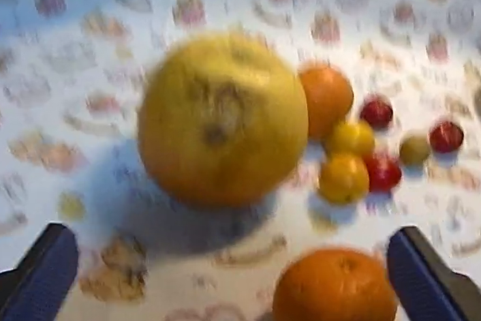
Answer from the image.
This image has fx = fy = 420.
Which is bigger in real life, the big yellow pomelo or the orange at pixel (334,302)? big yellow pomelo
Against the orange at pixel (334,302), is the big yellow pomelo down or up in the picture? up
Which way along the image's horizontal axis does the orange at pixel (334,302) need to go to meet the big yellow pomelo? Reply with left or right. left
